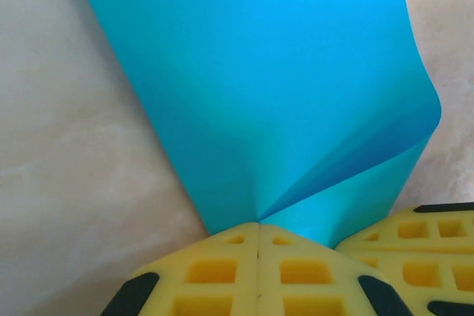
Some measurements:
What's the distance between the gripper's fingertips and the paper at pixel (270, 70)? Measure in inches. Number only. 1.9
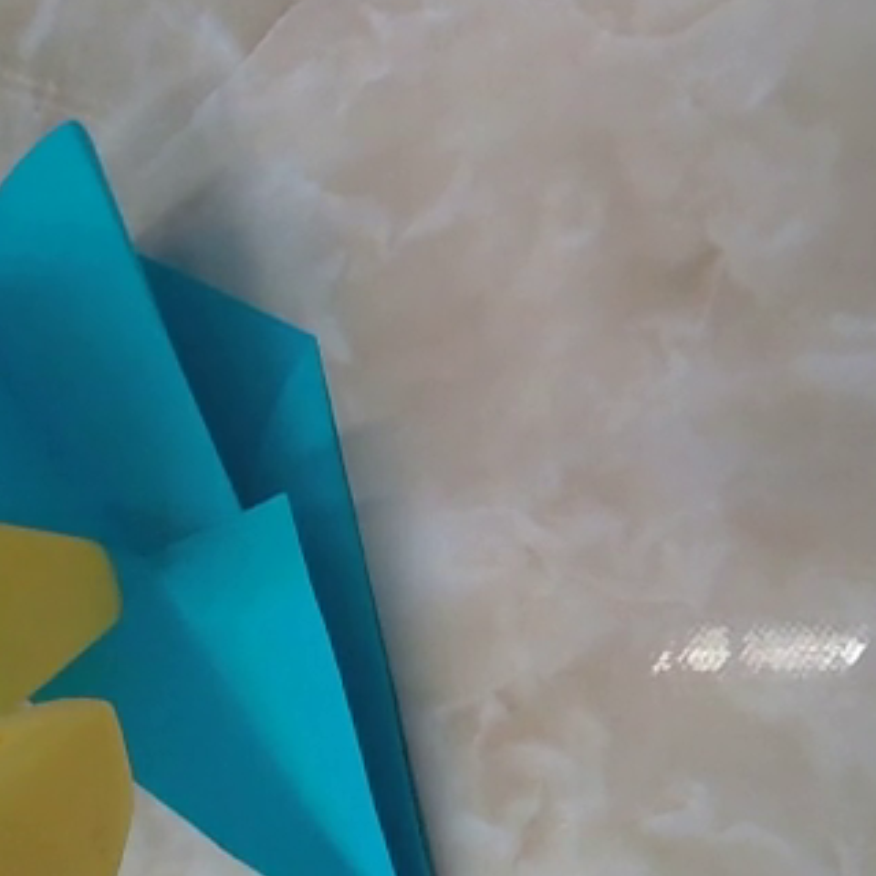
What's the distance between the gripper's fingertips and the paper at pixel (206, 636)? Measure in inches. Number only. 5.2
